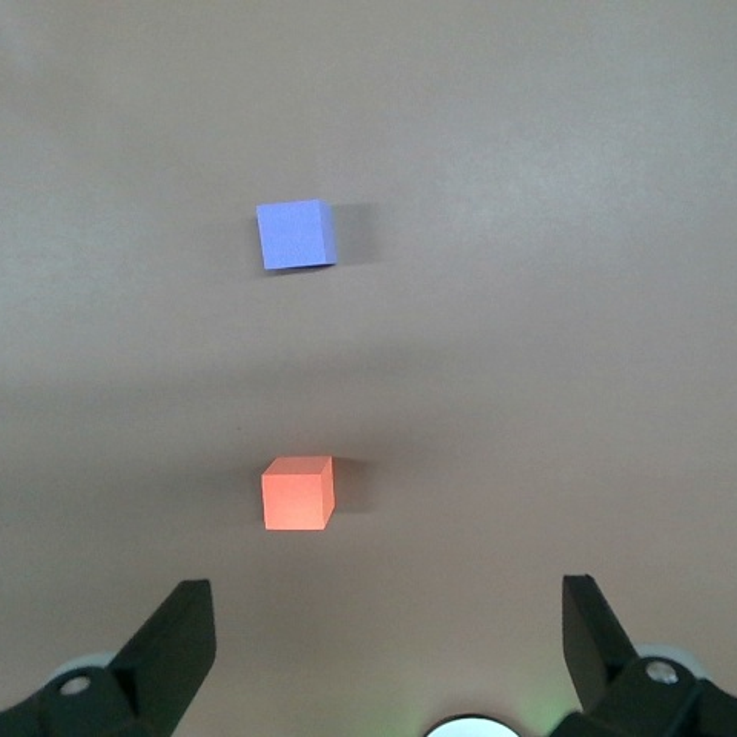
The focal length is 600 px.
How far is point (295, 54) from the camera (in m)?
0.59
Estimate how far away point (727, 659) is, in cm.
69.7
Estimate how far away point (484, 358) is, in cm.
63.9
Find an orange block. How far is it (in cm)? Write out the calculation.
Location: (298, 484)
Opposite edges: (297, 456), (297, 528)
Size in the image = 528 - 456 = 72 px
True size: about 7.8 cm
Depth = focal length * true size / size in the image = 600 * 7.8 / 72 = 65.0 cm
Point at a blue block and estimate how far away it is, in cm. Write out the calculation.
Location: (295, 229)
Opposite edges: (293, 201), (300, 265)
Size in the image = sqrt((300 - 293)^2 + (265 - 201)^2) = 64 px
True size: about 6.0 cm
Depth = focal length * true size / size in the image = 600 * 6.0 / 64 = 56.2 cm
